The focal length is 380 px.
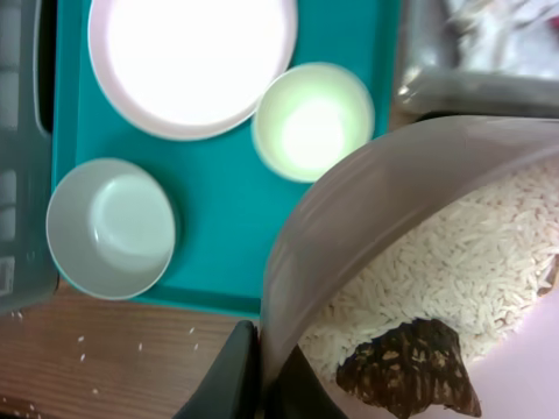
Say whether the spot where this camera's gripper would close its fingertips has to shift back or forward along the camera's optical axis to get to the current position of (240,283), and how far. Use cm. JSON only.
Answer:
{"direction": "forward", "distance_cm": 25.6}

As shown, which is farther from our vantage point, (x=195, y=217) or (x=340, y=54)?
(x=195, y=217)

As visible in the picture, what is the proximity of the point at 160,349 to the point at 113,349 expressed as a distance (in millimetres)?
51

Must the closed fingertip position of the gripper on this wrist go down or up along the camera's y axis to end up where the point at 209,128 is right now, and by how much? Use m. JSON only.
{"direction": "up", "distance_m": 0.106}

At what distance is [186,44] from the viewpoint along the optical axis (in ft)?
1.10

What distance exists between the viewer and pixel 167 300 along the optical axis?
0.35 metres

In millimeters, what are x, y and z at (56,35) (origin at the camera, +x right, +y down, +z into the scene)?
(-206, -161, 335)

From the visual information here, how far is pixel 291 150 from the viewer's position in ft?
1.09

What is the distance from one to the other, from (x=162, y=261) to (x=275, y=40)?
22.1cm

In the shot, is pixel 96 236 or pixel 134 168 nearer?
pixel 134 168

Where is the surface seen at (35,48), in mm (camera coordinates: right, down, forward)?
(-214, -142, 317)

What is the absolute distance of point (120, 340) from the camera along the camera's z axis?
37.2cm

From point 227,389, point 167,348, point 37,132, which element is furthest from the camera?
point 167,348

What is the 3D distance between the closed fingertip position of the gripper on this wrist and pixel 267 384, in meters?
0.02

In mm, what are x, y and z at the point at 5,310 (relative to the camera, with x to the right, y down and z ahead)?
(-242, 89, 319)

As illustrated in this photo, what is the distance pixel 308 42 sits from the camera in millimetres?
326

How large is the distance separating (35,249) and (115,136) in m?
0.13

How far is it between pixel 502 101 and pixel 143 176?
0.29 m

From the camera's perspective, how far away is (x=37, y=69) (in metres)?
0.32

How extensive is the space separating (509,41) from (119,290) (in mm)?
365

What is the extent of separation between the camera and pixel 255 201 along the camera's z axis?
34.3 cm

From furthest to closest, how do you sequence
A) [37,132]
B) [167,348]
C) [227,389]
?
1. [167,348]
2. [37,132]
3. [227,389]

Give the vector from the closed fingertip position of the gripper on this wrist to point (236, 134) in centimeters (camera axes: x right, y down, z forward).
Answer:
(-3.4, -10.2, 24.5)

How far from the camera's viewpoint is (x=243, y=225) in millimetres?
346

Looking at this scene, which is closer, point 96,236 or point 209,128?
point 209,128

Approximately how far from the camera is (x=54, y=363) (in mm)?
383

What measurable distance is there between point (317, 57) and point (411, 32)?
0.08 m
